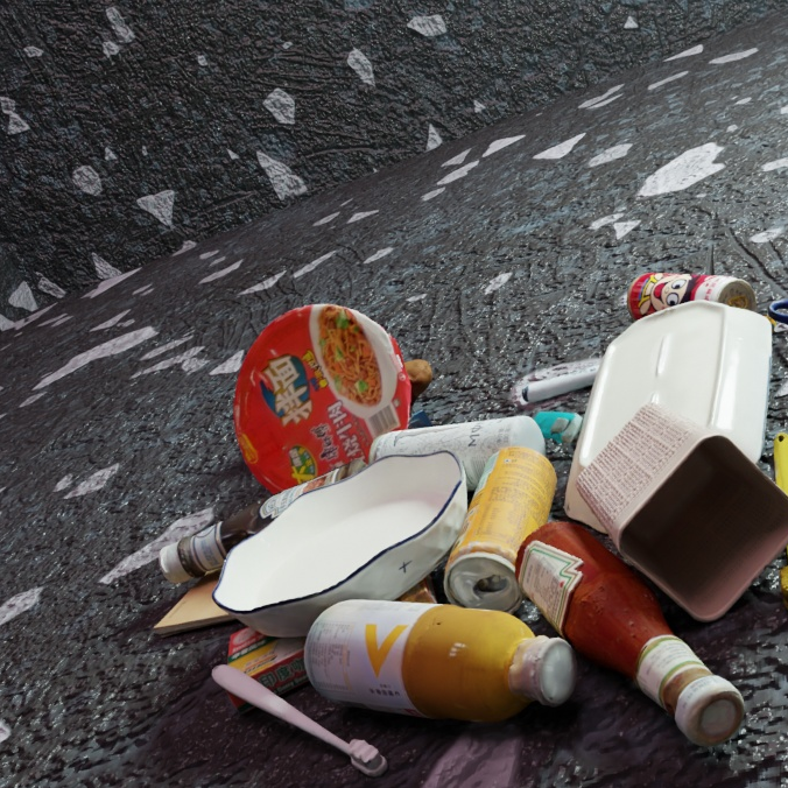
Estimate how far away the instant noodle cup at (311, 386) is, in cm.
102.0
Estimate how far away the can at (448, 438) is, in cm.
89.9
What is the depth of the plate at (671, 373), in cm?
83.4
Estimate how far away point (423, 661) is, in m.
0.613
